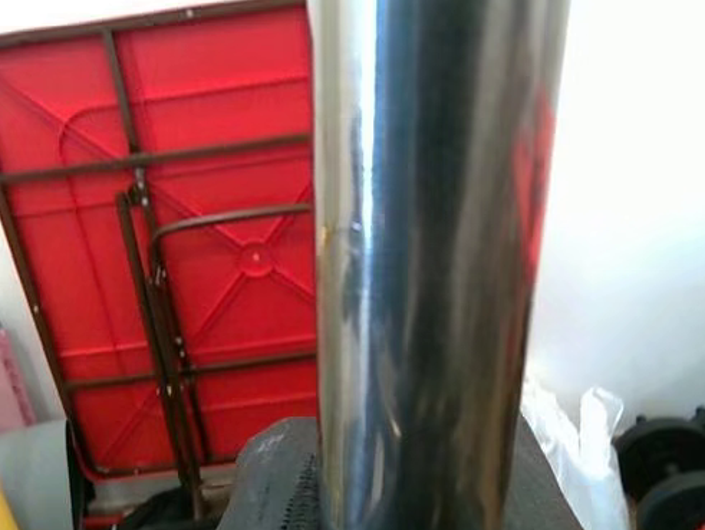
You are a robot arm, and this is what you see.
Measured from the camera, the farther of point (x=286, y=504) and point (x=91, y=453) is point (x=91, y=453).
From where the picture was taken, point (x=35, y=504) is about 36.2 inches away.
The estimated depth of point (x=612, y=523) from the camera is 38.0 inches.
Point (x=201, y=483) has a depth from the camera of 42.7 inches.
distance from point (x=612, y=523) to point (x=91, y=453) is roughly 36.9 inches
